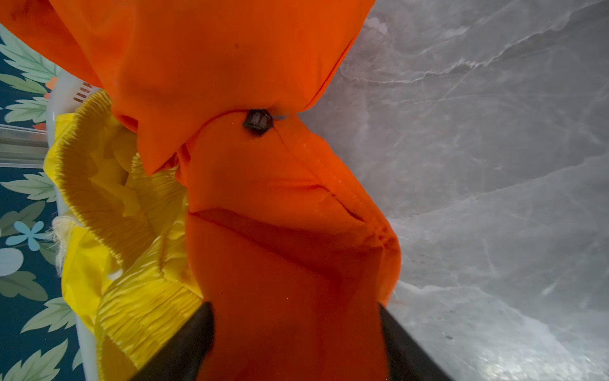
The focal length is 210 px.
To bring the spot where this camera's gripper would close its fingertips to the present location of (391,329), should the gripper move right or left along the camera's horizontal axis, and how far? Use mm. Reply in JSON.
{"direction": "right", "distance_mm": 35}

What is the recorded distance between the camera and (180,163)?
120mm

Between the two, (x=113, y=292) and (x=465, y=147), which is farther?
(x=465, y=147)

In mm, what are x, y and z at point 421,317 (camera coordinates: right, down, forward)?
(102, 93, 168)

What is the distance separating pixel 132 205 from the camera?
17.4 centimetres

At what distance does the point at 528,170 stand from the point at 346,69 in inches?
5.73

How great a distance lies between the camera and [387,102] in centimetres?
17.3

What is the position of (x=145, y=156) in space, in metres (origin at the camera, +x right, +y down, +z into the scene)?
(-0.083, -0.019, 0.120)

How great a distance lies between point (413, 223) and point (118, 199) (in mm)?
237

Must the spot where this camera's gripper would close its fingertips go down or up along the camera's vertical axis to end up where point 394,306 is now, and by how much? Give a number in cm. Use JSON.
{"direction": "down", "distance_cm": 3.8}

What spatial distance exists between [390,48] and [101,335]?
0.884 ft

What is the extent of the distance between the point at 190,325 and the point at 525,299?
200 millimetres

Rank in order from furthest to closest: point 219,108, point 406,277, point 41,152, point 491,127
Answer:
1. point 41,152
2. point 406,277
3. point 491,127
4. point 219,108

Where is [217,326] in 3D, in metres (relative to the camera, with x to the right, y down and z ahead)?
(-0.028, 0.046, 0.079)

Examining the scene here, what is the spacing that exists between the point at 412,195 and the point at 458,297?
0.076 m

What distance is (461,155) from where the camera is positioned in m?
0.151

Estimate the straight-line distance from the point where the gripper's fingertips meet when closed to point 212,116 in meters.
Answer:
0.097

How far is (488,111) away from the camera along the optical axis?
0.143m

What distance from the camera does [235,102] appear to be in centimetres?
11.0

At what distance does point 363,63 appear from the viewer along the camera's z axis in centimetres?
18.1

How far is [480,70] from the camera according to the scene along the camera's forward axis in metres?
0.144

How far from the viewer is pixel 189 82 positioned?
4.07 inches

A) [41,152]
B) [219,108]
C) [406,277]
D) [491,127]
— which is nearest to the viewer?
[219,108]

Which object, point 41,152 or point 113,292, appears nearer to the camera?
point 113,292

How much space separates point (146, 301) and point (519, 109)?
253 millimetres

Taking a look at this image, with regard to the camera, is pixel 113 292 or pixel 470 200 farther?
pixel 470 200

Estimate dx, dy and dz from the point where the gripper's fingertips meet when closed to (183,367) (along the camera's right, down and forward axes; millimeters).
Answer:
(-33, 1, -27)
